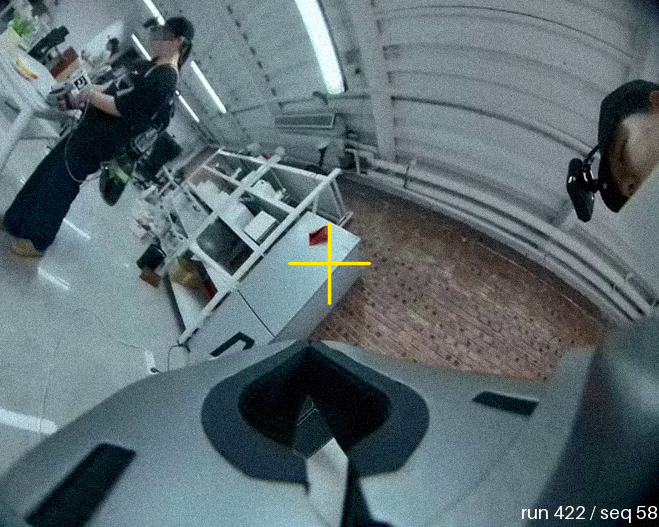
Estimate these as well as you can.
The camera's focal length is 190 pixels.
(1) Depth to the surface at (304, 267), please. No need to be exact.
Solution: Maybe 4 ft.
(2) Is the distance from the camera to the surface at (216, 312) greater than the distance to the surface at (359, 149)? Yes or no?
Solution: no
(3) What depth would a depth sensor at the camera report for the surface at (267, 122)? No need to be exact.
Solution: Maybe 10 ft.
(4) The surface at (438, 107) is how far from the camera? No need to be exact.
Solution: Roughly 4 ft.
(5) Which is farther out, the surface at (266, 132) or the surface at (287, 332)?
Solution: The surface at (266, 132) sits farther back.
